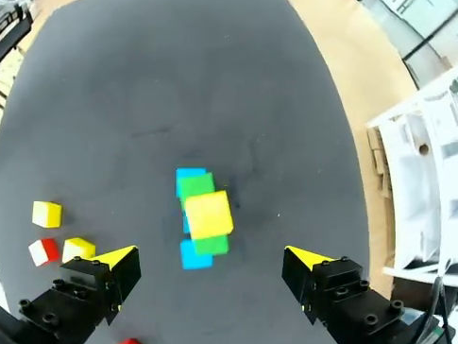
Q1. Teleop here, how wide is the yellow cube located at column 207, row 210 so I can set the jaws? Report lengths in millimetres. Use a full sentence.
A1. For the yellow cube located at column 207, row 210, the width is 31 mm.

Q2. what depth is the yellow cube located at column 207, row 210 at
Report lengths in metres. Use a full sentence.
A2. The distance from the camera to the yellow cube located at column 207, row 210 is 0.145 m.

